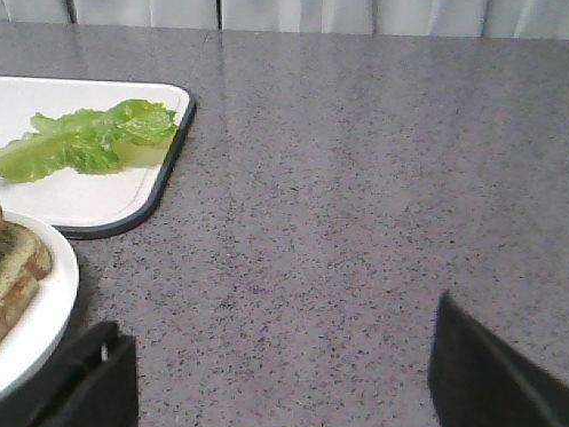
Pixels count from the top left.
If the gripper's shell got scuffed by the lettuce, which side, left or right in the camera's view, would the scuff most likely be on?
A) right
B) left
Answer: B)
If the lettuce were nudged toward the picture's centre line, which way would it travel, left or right?
A) right
B) left
Answer: A)
